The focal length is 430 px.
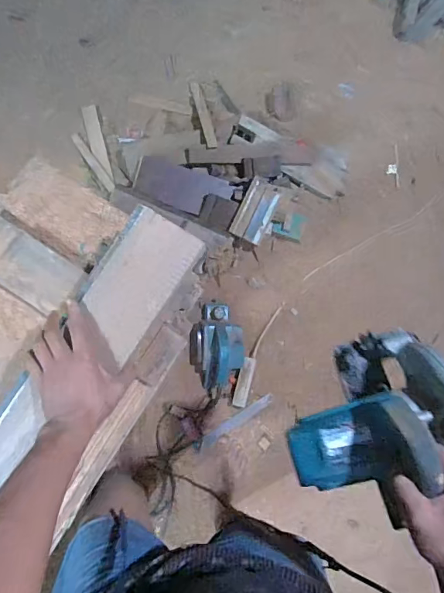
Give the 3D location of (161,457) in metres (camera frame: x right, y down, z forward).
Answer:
(-0.186, 0.493, 1.316)

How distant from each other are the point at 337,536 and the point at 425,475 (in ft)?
3.683

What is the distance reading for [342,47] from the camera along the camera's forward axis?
1.972 meters

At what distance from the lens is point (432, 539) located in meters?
0.415

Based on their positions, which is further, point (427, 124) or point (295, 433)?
point (427, 124)

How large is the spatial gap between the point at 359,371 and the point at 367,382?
18 mm

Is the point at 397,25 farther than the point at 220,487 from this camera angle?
Yes

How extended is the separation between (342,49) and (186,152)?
102.3 cm

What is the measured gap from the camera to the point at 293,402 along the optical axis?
1.473m

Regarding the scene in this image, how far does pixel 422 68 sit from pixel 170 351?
69.63 inches

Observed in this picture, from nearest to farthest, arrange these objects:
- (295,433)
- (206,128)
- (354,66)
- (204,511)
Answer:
(295,433)
(204,511)
(206,128)
(354,66)

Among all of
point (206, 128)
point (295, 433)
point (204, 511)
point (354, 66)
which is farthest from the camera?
point (354, 66)

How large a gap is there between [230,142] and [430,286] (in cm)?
99.6

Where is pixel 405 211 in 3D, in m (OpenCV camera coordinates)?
(0.750, -0.346, 1.758)

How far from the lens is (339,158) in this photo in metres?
1.689

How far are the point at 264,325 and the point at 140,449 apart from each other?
0.553 meters

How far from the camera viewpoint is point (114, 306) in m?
0.590

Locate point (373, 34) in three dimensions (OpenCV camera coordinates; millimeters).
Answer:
(662, -1146, 1883)

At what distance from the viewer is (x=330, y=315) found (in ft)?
5.161

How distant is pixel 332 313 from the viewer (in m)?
1.578

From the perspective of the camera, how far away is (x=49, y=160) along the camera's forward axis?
1.621m

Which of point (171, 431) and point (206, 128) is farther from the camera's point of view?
point (206, 128)

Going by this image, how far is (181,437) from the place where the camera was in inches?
52.50
